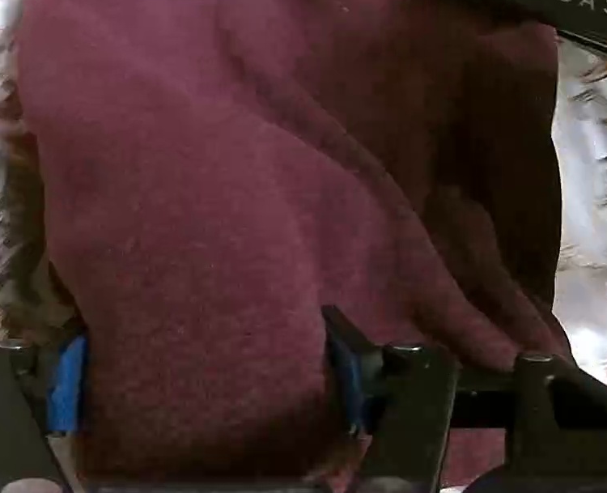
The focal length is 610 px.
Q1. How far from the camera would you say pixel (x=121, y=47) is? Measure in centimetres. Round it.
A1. 16 cm

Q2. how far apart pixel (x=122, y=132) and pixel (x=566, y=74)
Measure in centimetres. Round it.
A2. 40 cm

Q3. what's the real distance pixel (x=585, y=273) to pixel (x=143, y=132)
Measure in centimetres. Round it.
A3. 28 cm

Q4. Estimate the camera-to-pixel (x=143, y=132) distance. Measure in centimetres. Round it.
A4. 14 cm

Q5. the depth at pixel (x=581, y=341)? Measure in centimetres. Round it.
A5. 28 cm

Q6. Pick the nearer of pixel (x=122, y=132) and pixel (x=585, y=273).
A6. pixel (x=122, y=132)

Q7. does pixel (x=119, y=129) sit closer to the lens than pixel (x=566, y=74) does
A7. yep

